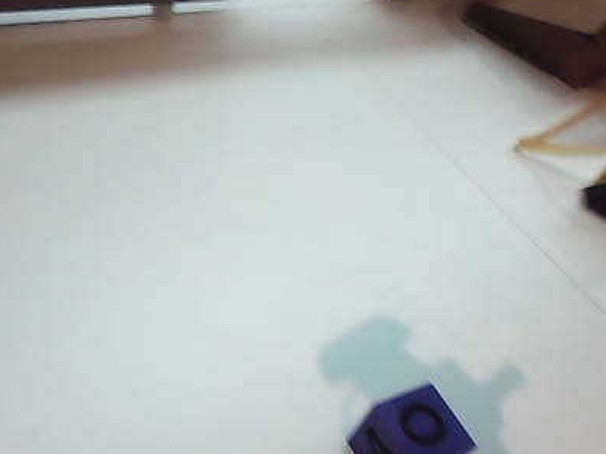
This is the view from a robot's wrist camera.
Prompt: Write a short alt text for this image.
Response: Blue-purple block on a pale white surface

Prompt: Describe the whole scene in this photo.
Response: A mostly bare, pale white surface fills the view, with a thin seam running diagonally across its right side. A blue-purple block with a dark ring on its top sits at the bottom edge, next to a soft bluish shadow. Blurry dark and yellowish objects appear around the top and right edges.

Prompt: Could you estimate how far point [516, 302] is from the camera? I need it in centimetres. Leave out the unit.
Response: 64.6

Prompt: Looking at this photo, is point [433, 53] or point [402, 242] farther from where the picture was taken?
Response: point [433, 53]

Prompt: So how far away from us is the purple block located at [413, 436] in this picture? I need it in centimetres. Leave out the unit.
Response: 44.5

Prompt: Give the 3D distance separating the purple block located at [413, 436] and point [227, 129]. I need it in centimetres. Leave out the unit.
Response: 36.7

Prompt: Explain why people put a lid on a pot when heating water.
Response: A lid traps heat and steam, so the water boils faster and uses less energy.

